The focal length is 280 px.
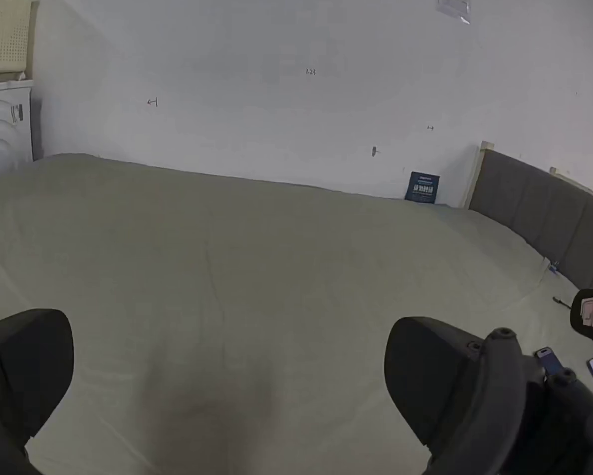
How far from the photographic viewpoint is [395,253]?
751 mm

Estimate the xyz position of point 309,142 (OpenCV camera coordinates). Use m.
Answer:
(0.064, -0.387, 1.134)

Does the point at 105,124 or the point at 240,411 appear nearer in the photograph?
the point at 240,411

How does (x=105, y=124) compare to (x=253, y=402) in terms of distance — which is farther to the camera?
(x=105, y=124)

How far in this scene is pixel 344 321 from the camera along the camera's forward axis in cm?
49.6

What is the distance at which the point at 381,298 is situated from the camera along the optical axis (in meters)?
0.572

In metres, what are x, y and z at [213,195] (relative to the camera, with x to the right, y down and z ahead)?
(-0.261, -0.130, 0.861)

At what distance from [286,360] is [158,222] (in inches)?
17.92

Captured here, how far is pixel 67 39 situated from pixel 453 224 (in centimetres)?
182.8

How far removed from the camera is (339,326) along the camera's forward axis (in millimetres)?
483

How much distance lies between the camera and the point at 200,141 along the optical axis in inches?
42.04

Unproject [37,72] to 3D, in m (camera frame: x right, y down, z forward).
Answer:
(-1.200, -0.743, 0.764)

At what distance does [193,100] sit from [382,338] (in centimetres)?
104.3

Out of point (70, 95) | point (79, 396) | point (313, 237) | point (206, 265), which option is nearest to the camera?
point (79, 396)

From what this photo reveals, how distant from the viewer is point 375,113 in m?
1.113

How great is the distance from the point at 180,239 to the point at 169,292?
0.591 feet

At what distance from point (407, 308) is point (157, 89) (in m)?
1.141

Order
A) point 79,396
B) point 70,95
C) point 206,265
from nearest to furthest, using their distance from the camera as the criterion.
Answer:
point 79,396 → point 206,265 → point 70,95

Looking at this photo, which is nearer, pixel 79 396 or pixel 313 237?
pixel 79 396

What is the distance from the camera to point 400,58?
1012 mm

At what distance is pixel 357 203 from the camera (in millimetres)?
1068

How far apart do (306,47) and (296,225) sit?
2.375 feet

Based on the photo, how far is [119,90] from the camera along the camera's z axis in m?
0.904
